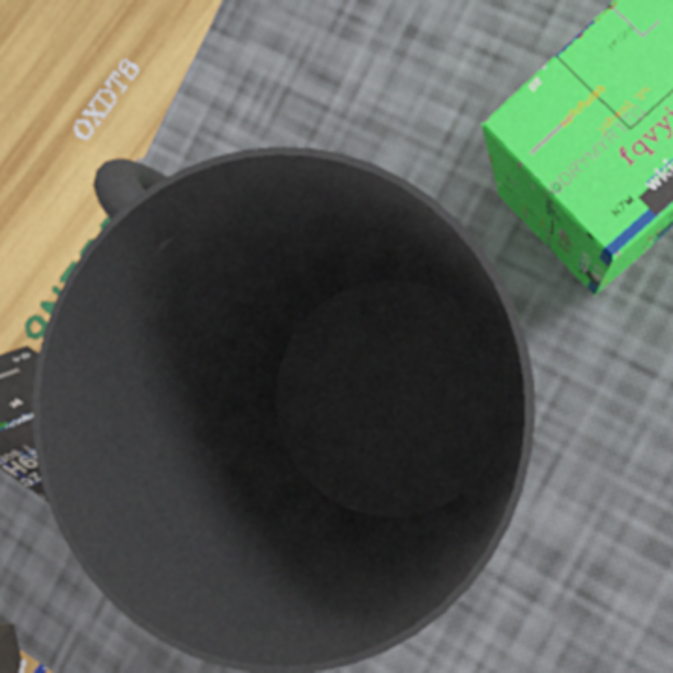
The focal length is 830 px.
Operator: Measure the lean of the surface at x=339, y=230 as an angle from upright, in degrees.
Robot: 4
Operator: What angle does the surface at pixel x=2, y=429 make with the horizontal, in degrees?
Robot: 70
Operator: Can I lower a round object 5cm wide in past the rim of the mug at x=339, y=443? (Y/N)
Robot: Y
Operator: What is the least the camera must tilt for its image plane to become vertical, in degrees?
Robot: 75
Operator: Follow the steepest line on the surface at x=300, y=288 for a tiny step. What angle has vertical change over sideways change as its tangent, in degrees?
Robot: 82
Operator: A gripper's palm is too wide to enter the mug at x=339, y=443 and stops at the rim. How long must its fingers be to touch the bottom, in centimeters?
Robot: 12
